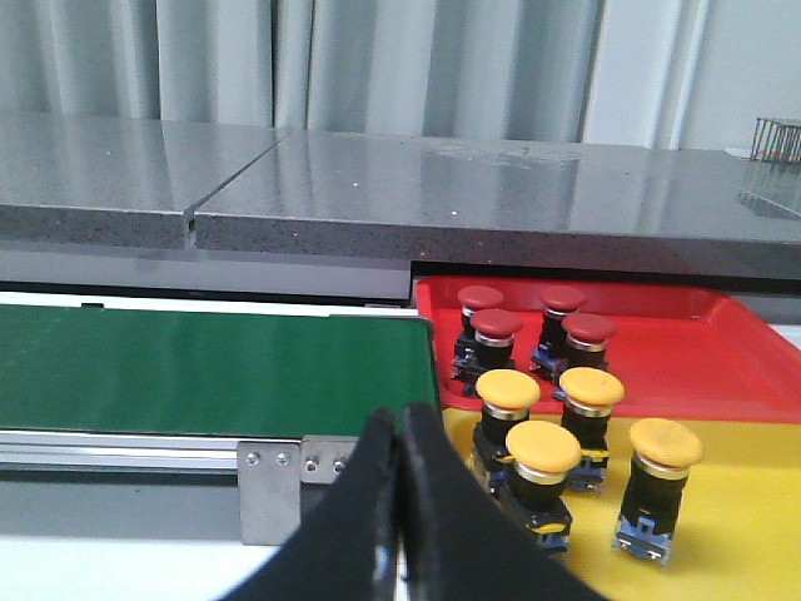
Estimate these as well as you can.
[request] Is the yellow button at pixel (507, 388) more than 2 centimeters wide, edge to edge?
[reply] Yes
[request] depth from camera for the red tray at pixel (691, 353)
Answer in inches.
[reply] 22.9 inches
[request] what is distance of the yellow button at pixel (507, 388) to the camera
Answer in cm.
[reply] 36.7 centimeters
